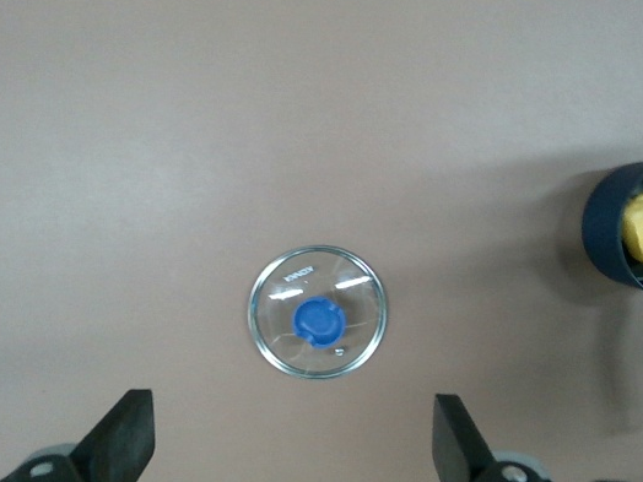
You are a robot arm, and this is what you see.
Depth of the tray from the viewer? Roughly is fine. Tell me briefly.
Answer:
I don't see any tray in this image.
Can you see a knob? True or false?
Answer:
True
